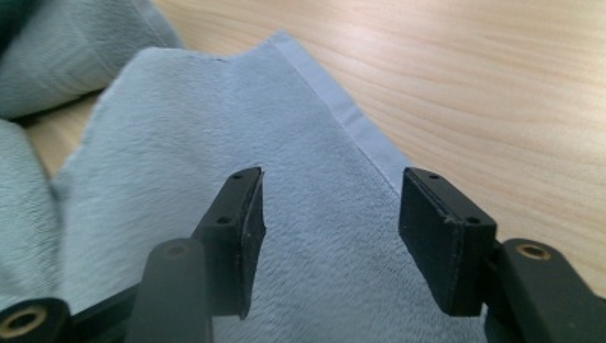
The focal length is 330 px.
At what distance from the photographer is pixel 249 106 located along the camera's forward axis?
0.216m

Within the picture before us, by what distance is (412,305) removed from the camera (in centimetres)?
11.7

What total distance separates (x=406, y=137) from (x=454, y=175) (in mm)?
33

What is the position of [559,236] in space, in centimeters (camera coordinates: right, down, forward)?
(10.8, 2.7, 13.8)

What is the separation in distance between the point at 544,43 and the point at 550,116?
0.203 ft

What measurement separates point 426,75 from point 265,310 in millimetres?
166

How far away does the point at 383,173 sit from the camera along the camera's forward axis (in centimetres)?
17.0

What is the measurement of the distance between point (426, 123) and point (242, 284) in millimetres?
149

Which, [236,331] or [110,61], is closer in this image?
[236,331]

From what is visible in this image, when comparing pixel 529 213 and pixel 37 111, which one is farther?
pixel 37 111

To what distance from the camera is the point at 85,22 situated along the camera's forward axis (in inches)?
8.68

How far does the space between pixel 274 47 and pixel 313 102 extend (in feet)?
0.229

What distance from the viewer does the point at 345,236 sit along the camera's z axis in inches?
6.01

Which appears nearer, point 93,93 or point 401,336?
point 401,336

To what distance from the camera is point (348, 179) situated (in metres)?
0.173

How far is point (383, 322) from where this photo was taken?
0.119 meters

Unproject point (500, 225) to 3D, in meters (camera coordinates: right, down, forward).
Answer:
(0.087, 0.024, 0.145)

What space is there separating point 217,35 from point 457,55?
0.606 feet

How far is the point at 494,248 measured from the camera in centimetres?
7.0

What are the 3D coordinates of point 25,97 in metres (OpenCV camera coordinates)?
(-0.206, -0.055, 0.242)

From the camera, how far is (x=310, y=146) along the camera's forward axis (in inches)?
7.53
